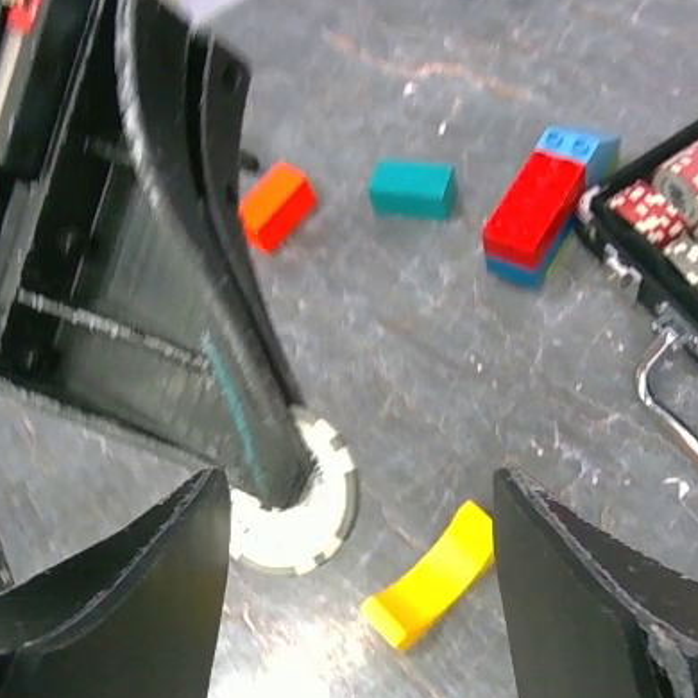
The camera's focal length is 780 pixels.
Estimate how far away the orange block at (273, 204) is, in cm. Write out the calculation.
True span: about 3.6 cm
Opposite edges: (255, 187), (297, 226)
Apparent span = sqrt((297 - 255)^2 + (226 - 187)^2) = 57 px
Depth = focal length * true span / apparent span = 780 * 3.6 / 57 = 49.3 cm
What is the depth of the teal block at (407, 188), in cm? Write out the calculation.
True span: about 5.3 cm
Opposite edges: (369, 186), (454, 192)
Apparent span = sqrt((454 - 369)^2 + (192 - 186)^2) = 85 px
Depth = focal length * true span / apparent span = 780 * 5.3 / 85 = 48.6 cm
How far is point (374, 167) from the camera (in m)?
0.52
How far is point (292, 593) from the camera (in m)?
0.41
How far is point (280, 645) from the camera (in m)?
0.40
